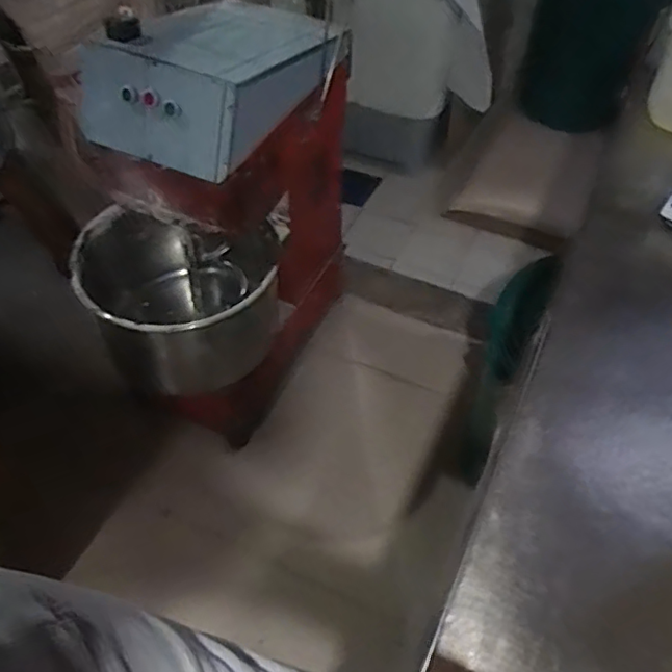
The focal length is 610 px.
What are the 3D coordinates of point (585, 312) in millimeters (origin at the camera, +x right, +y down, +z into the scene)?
(324, -30, 794)

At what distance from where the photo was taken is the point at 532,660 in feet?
1.788

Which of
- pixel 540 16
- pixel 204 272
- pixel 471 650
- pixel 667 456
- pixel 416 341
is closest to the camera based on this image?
pixel 471 650

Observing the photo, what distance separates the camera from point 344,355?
5.850ft

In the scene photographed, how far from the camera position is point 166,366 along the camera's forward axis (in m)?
1.285

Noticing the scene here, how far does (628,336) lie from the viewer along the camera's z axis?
774mm

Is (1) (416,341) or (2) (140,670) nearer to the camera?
(2) (140,670)

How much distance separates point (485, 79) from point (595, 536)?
1.689 m

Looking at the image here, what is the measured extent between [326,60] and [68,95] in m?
0.626

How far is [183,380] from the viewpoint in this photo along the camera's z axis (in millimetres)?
1349

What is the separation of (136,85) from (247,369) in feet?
2.018

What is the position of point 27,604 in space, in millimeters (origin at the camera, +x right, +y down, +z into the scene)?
(-95, 83, 191)

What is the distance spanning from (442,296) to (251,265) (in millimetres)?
658

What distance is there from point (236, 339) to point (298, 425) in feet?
1.826

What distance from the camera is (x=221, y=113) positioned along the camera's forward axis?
3.413ft

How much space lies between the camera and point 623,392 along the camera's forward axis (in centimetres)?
72.5

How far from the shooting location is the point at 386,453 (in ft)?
5.384

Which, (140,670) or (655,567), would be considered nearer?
(140,670)

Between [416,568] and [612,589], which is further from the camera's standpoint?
[416,568]

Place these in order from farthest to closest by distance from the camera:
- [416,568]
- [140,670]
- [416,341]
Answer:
[416,341], [416,568], [140,670]

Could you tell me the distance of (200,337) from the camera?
1218 mm

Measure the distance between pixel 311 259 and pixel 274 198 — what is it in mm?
313

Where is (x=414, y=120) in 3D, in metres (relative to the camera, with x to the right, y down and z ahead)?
(0.255, -0.700, 1.985)
